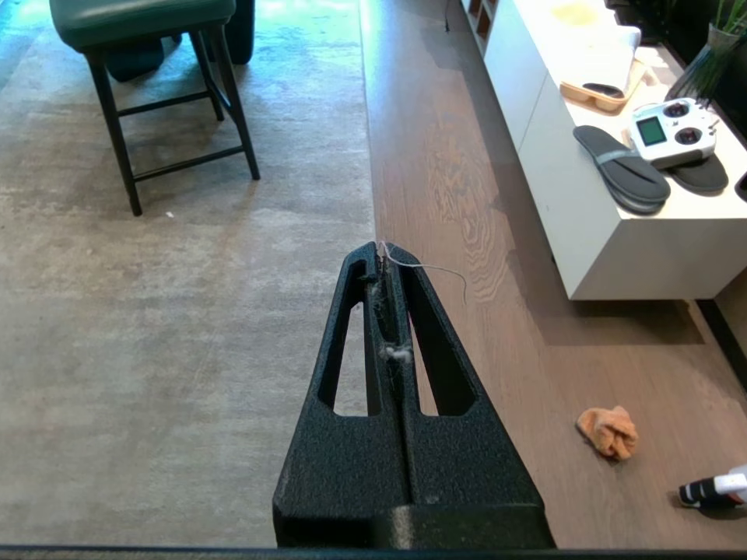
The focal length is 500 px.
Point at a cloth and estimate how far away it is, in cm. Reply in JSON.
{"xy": [608, 432], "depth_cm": 111.9}
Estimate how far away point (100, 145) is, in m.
1.81
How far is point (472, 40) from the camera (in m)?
2.31
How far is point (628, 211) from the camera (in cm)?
105.8
